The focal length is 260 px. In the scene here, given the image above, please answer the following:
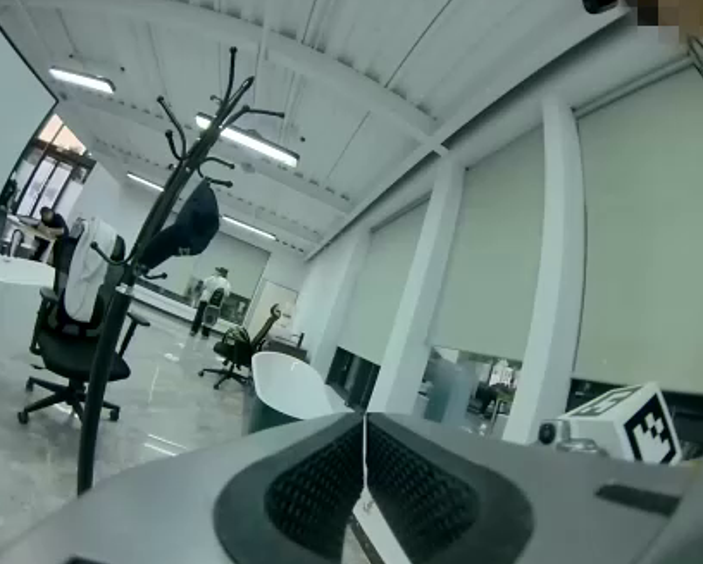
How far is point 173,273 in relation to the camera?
16.416 feet

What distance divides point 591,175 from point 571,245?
0.476 metres

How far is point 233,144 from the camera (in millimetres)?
3182

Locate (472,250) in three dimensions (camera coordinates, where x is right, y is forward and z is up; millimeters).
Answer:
(749, 1506, 192)

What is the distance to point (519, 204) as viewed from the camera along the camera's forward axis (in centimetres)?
125.5

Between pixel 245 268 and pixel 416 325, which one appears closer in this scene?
pixel 416 325

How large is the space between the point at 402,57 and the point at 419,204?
4.718 feet

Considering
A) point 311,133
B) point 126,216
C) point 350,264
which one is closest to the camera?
point 311,133

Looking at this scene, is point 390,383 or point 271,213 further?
point 271,213

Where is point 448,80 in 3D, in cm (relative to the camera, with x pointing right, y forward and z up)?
(69.1, 153.1, 146.5)

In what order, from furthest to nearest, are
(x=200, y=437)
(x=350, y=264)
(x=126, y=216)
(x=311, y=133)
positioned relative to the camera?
1. (x=126, y=216)
2. (x=350, y=264)
3. (x=311, y=133)
4. (x=200, y=437)

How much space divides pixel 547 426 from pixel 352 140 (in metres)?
2.829

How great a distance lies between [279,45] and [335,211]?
261.2 cm

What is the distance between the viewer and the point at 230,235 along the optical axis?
191.62 inches

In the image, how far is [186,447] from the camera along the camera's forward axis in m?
1.444

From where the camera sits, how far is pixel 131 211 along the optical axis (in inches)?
173.17

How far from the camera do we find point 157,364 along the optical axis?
102.29 inches

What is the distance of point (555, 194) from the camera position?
888 millimetres

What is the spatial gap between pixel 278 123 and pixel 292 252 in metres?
2.583

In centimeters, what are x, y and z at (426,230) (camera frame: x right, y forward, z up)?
(56.2, 188.6, 39.0)

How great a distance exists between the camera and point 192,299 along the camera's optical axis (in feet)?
16.519

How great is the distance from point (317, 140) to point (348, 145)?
367mm

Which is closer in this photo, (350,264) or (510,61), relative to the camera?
(510,61)
